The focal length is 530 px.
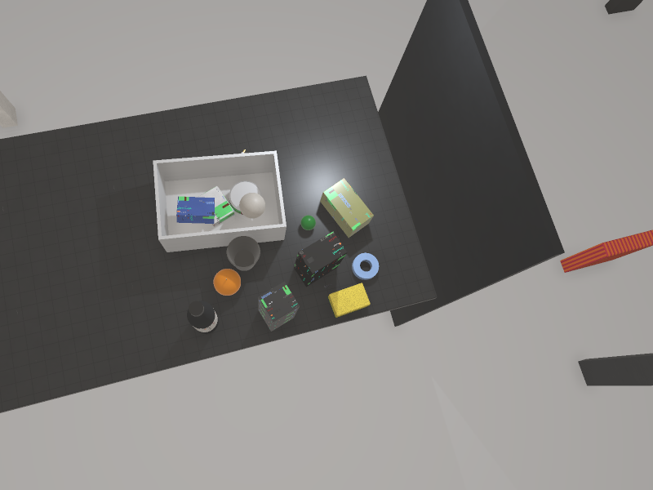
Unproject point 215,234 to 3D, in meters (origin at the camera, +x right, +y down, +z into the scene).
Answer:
(-0.263, -0.024, 1.252)

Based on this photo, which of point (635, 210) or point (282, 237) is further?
point (635, 210)

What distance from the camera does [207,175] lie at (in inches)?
54.70

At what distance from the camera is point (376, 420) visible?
212.0cm

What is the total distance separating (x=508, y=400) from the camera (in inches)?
86.96

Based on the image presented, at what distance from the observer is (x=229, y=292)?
1.29 m

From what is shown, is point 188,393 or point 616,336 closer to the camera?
point 188,393

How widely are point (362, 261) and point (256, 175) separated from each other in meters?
0.37

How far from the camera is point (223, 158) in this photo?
4.270 feet

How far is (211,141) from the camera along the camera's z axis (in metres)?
1.43

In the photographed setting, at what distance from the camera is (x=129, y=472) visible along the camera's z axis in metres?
1.96

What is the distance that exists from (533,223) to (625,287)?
5.442 ft

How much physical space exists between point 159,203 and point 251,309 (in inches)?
13.46

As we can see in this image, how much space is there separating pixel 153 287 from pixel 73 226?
0.841 feet

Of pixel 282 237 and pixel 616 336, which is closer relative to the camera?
pixel 282 237

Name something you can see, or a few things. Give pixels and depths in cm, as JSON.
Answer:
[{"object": "box", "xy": [219, 206], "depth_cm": 135.6}]

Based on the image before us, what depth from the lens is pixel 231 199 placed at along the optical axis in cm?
135.7

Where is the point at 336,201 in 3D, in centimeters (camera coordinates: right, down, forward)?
(2.6, -11.3, 135.7)
